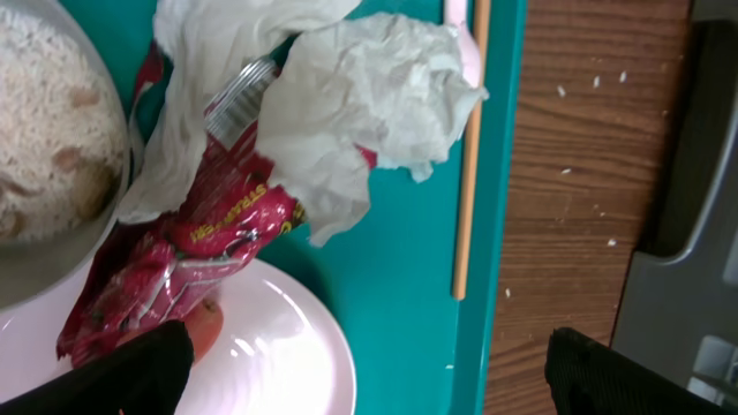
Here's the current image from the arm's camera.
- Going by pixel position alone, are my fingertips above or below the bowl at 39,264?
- In the frame, the fingertips are below the bowl at 39,264.
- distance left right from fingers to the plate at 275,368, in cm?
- Looks like 5 centimeters to the left.
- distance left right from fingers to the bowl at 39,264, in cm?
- Looks like 12 centimeters to the left.
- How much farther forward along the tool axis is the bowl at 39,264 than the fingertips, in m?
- 0.05 meters or so.
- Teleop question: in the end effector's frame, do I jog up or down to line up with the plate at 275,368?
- It's down.
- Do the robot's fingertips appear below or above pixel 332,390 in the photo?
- The robot's fingertips appear above pixel 332,390 in the photo.
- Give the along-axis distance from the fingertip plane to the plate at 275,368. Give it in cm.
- Approximately 7 centimeters.
